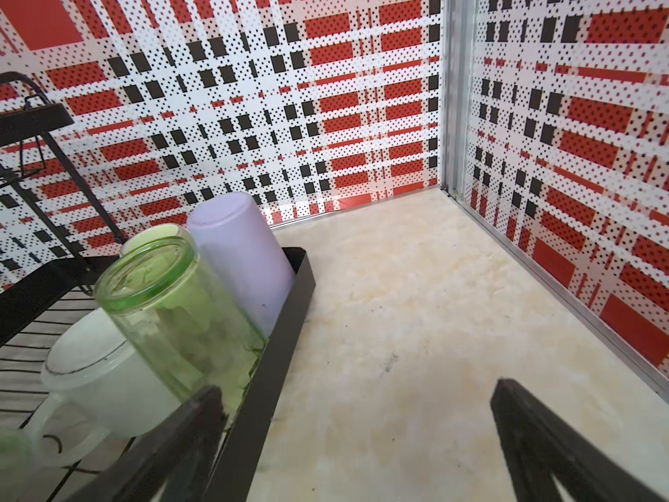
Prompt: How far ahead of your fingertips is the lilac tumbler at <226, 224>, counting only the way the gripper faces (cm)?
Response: 16.6 centimeters

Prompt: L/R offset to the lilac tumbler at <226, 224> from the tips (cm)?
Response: 11.6 centimeters to the left

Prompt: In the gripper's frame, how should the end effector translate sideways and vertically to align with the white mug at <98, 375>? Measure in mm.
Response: 195 millimeters to the left / 86 millimeters down

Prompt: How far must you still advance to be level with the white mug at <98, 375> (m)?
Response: 0.084 meters

